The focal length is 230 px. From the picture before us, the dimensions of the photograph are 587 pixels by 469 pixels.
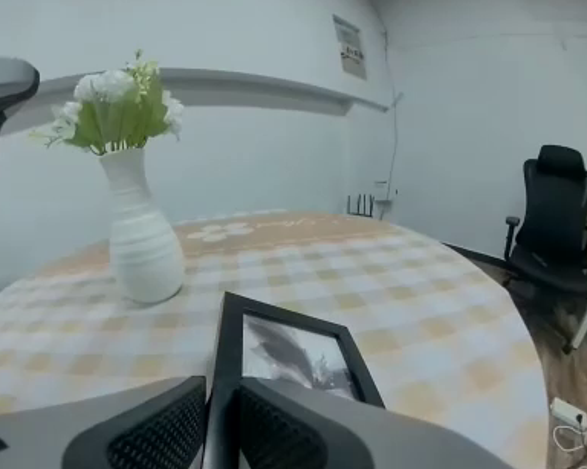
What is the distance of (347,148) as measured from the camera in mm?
2132

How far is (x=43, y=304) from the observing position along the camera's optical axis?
0.232 metres

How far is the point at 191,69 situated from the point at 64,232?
3.407 feet

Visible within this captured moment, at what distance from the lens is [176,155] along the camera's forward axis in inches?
44.68

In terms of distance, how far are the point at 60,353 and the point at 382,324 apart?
350 mm

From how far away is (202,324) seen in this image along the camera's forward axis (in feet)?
0.734

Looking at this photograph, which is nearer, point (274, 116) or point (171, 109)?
point (171, 109)

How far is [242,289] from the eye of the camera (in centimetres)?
29.5

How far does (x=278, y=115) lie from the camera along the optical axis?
1575 mm

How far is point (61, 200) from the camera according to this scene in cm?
74.8

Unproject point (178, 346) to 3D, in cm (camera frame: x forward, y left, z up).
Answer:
(18.8, 10.9, -10.8)

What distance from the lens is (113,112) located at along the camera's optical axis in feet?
0.609

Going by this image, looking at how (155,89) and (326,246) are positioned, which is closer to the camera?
(155,89)

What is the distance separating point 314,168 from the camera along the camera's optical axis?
6.196 ft

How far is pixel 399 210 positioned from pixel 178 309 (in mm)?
2681

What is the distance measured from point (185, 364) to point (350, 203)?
7.346 feet

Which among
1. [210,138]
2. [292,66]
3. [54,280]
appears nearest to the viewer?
[54,280]

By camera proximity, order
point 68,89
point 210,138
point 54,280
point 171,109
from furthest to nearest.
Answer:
point 210,138, point 68,89, point 54,280, point 171,109

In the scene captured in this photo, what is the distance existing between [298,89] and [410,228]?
5.856 feet

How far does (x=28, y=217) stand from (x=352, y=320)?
4.368ft

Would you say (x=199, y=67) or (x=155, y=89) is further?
(x=199, y=67)

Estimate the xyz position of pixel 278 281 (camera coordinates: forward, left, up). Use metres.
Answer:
(0.316, 0.019, -0.065)

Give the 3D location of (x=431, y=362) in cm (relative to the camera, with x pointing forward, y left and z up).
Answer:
(17.4, -12.3, -10.2)
